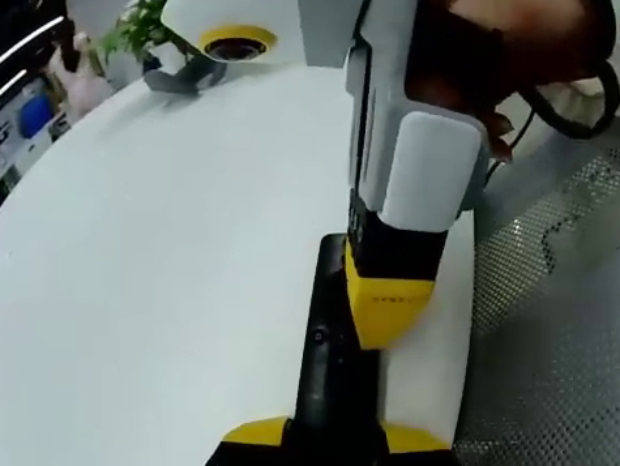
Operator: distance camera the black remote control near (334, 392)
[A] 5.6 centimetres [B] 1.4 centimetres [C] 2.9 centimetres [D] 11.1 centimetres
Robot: D
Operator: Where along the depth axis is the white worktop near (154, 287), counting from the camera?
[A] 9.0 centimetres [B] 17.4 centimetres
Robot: B
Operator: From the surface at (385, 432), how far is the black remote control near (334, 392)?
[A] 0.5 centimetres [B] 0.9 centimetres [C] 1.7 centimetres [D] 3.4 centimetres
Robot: D
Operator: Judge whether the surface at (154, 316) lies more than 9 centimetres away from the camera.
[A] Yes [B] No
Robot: A
